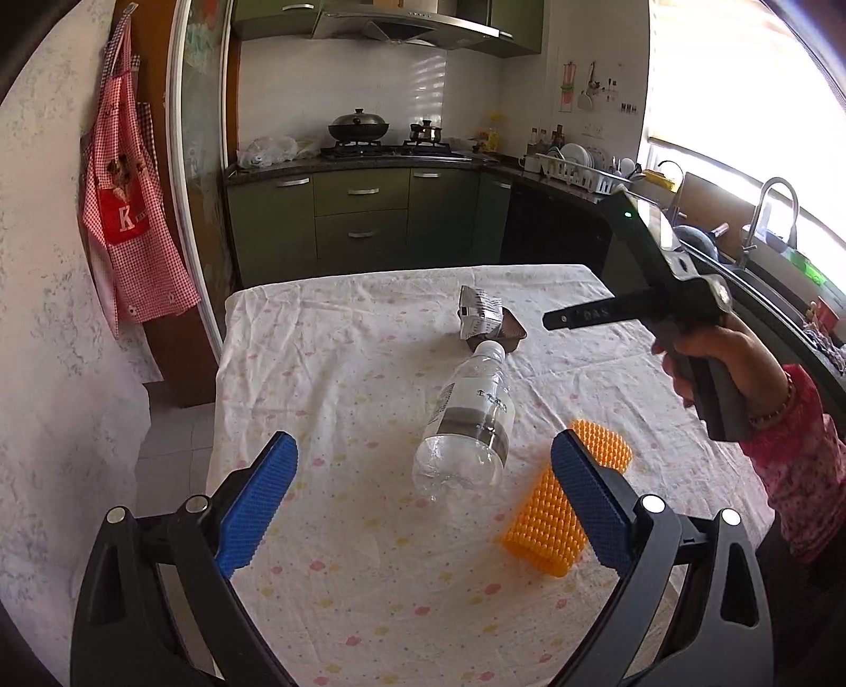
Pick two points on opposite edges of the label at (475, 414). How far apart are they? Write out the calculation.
Physical span ~ 6.2 cm
Endpoints: (436, 402), (512, 426)
Apparent span = sqrt((512 - 436)**2 + (426 - 402)**2) = 80 px
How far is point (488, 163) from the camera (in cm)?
152.4
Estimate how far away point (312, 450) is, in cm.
25.3
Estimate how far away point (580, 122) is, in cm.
134.3
